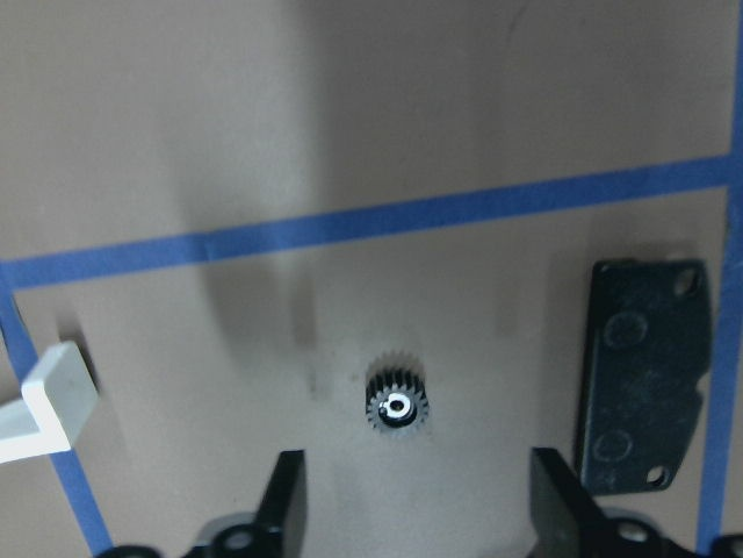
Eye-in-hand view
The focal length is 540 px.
How far do the fingertips need to slide left or right to match up with the small black toothed bearing gear at pixel (x=396, y=390)? Answer in cm.
left 0.5 cm
which way in the cam pic up or down so the jaws face the small black toothed bearing gear at pixel (x=396, y=390)
A: up
B: down
A
How much does the wrist need to advance for the fingertips to be even with the small black toothed bearing gear at pixel (x=396, y=390)?
A: 2.6 cm
B: 5.6 cm
A
